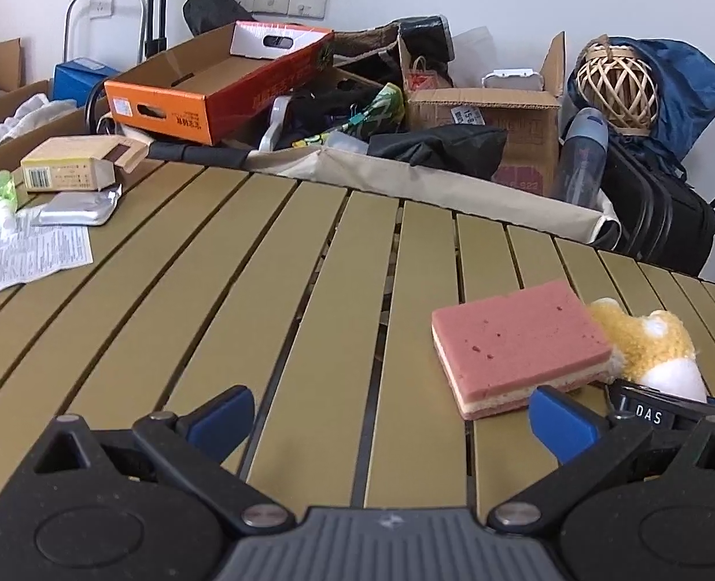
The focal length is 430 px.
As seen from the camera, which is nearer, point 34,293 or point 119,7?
point 34,293

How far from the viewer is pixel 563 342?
237 mm

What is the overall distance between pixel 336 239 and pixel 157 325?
0.601ft

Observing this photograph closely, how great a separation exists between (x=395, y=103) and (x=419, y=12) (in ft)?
1.25

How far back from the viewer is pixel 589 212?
0.50 metres

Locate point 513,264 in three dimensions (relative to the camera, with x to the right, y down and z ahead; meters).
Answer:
(0.154, -0.026, 0.407)

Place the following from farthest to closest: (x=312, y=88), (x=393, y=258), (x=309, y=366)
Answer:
1. (x=312, y=88)
2. (x=393, y=258)
3. (x=309, y=366)

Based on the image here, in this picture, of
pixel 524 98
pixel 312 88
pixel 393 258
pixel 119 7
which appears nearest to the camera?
pixel 393 258

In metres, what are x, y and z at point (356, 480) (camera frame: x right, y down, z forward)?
(-0.002, 0.100, 0.213)

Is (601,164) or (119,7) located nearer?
(601,164)

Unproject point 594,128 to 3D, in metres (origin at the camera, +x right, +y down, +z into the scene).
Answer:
(0.366, -0.254, 0.568)

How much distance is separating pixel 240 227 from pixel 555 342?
294 mm

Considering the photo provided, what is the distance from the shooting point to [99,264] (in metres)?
0.33

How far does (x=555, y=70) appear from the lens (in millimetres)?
576

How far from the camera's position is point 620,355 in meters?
0.26

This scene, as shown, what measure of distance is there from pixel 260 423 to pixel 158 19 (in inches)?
33.44

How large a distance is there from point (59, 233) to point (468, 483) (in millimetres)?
411

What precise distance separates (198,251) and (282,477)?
0.22 meters

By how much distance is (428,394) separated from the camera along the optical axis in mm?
267

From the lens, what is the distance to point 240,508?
0.210 feet

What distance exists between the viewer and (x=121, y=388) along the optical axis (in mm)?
234

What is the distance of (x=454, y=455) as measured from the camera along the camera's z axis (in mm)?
231

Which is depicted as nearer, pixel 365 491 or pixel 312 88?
pixel 365 491
